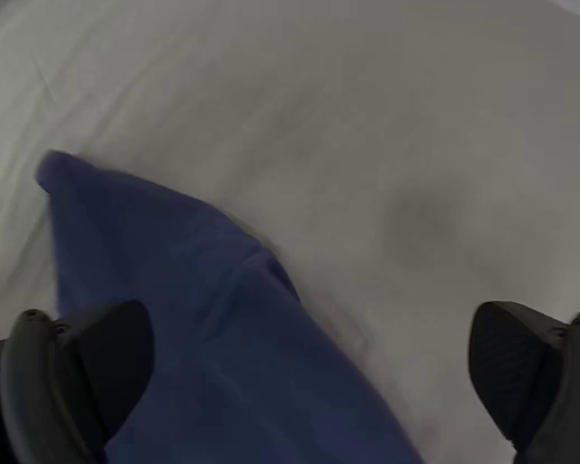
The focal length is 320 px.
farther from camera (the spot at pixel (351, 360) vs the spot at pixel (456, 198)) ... the spot at pixel (456, 198)
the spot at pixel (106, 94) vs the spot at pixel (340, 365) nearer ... the spot at pixel (340, 365)
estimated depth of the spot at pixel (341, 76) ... 0.249 m
